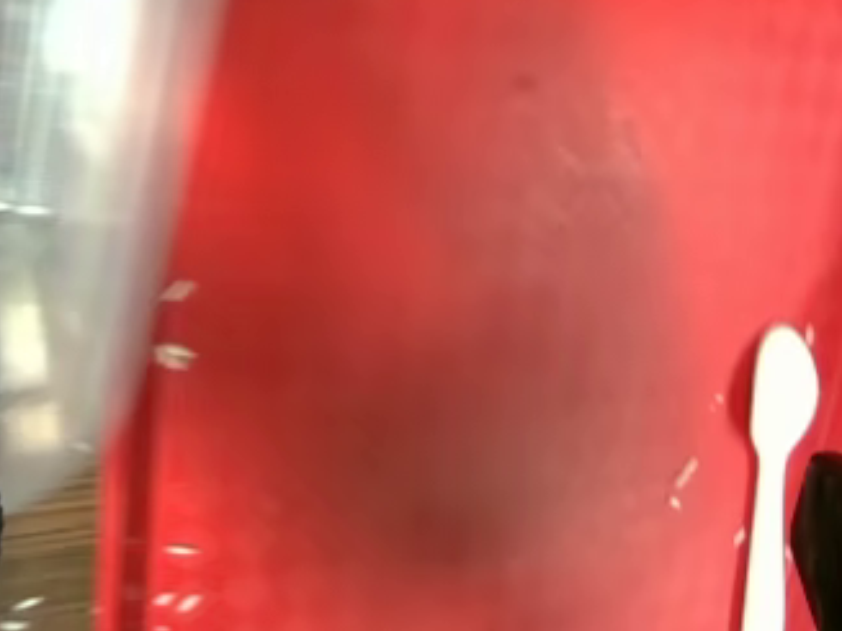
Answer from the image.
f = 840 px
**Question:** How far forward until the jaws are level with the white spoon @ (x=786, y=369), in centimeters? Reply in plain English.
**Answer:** The white spoon @ (x=786, y=369) lies ahead of the gripper tips, along the gripper axis, by 18.2 cm.

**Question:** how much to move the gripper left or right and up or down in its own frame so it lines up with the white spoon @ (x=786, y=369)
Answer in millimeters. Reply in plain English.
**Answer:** The sideways and vertical offset from the gripper's axis to the white spoon @ (x=786, y=369) is 147 mm to the right and 121 mm down.

